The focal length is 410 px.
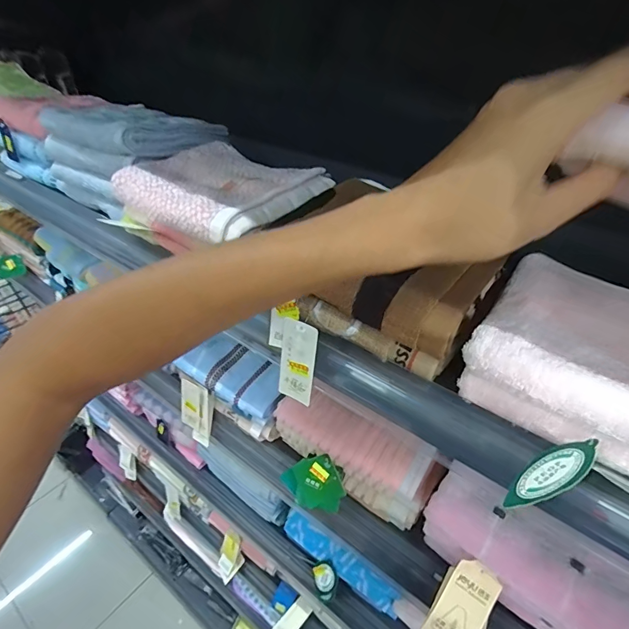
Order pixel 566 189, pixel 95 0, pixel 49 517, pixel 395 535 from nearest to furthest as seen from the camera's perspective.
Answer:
pixel 566 189, pixel 395 535, pixel 95 0, pixel 49 517

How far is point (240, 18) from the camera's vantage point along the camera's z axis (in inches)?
49.94

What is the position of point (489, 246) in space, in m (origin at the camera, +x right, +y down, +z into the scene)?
(0.098, -0.038, 0.231)

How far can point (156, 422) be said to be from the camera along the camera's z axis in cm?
80.9

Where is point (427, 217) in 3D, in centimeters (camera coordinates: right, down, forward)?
(6.2, -5.3, 22.7)

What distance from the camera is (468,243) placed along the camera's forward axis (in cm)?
23.1

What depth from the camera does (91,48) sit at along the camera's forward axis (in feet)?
3.28

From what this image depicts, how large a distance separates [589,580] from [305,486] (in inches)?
10.70

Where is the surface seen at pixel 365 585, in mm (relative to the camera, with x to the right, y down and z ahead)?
(71, 376, 572)

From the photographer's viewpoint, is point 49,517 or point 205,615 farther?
point 49,517

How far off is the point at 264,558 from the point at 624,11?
4.150 ft

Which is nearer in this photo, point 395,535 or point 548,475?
point 548,475

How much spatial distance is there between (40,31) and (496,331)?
115.5 cm

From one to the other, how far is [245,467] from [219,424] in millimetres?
107

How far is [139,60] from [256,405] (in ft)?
3.56

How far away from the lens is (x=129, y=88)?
3.749ft

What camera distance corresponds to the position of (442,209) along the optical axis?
22.4 centimetres

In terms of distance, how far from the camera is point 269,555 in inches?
32.14

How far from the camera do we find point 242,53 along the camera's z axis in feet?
4.38

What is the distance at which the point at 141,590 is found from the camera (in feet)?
4.69

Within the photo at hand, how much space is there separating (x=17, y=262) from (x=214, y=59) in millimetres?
866

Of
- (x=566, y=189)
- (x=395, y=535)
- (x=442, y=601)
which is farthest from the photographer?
(x=395, y=535)
